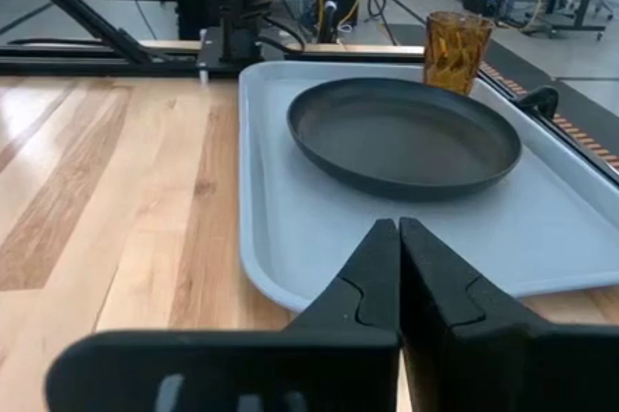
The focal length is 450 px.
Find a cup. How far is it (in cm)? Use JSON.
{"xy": [459, 32], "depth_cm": 56.4}
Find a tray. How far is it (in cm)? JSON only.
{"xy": [552, 232], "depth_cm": 37.0}
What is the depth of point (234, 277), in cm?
31.6
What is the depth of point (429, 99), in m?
0.576
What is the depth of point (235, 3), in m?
0.623
